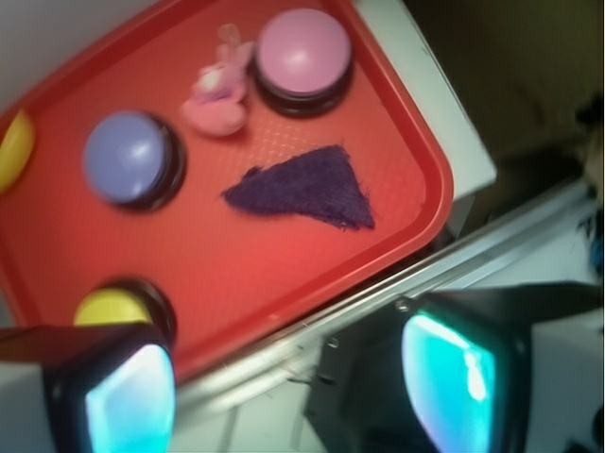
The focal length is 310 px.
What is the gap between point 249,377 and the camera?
10.24 inches

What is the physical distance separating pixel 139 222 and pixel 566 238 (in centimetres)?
37.8

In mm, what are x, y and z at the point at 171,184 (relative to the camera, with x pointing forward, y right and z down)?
(267, -100, -40)

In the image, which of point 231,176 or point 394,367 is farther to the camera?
point 231,176

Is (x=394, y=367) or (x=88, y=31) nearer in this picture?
(x=394, y=367)

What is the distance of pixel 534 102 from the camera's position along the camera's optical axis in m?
0.266

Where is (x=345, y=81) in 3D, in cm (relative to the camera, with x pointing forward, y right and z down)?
(25.8, 4.9, -12.6)

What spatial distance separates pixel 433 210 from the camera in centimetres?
25.2

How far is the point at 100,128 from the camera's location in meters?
0.248

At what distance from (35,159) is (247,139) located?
0.710 feet

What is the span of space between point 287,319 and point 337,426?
0.286ft

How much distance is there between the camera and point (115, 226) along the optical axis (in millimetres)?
282

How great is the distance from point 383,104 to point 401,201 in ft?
0.285

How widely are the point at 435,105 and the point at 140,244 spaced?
0.951 feet

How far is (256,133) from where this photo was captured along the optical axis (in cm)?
27.5

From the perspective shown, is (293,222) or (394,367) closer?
(394,367)

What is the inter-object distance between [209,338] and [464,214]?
0.804 ft

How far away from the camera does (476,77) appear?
0.267m

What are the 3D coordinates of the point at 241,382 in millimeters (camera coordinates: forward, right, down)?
(261, -39, 129)

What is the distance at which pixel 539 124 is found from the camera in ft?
0.865

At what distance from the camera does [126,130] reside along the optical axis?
0.244m
